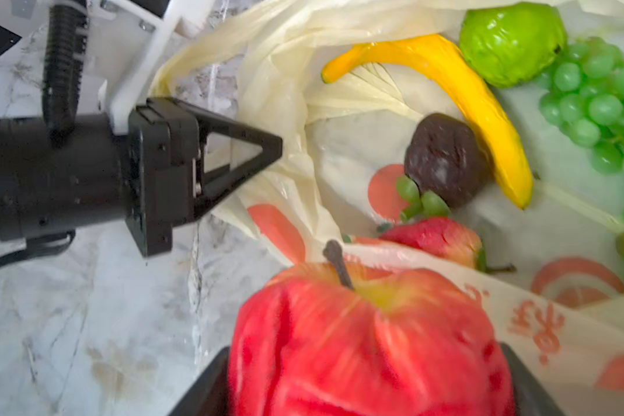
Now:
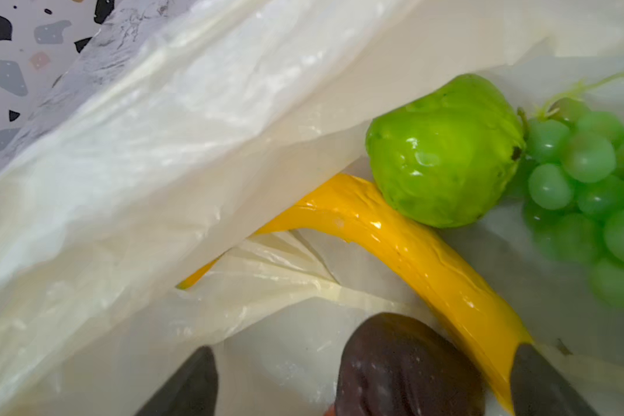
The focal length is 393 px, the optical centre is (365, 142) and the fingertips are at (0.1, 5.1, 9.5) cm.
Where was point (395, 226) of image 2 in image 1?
[465, 70]
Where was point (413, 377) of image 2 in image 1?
[462, 137]
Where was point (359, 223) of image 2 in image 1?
[438, 65]
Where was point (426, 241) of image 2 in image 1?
[482, 84]
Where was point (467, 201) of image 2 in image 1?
[518, 65]
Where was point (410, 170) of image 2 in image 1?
[493, 32]
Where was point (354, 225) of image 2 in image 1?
[434, 66]
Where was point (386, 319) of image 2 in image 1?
[450, 112]
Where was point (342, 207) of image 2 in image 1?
[429, 55]
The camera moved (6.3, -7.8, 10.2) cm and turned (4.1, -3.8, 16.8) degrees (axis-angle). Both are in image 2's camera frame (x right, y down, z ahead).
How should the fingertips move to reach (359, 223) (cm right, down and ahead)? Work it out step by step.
Same point in image 1: (438, 65)
Lens distortion: small, but non-square pixels can throw off triangulation
Depth by eye ≈ 19.1 cm
Right of the camera ≈ -0.3 cm
Down from the camera ≈ 3.7 cm
Offset = (right, down, depth) - fingertips = (-0.3, 3.7, 19.1) - (0.1, 5.1, 9.5) = (-0.4, -1.4, 9.6) cm
If I closed now, would that point be between the fingertips? no
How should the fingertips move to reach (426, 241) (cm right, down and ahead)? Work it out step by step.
Same point in image 1: (482, 84)
Lens distortion: small, but non-square pixels can throw off triangulation
Depth by eye ≈ 18.1 cm
Right of the camera ≈ 2.8 cm
Down from the camera ≈ 4.2 cm
Offset = (right, down, depth) - fingertips = (2.8, 4.2, 18.1) - (0.1, 5.1, 9.5) = (2.7, -0.9, 8.6) cm
If I closed now, would that point be between the fingertips? no
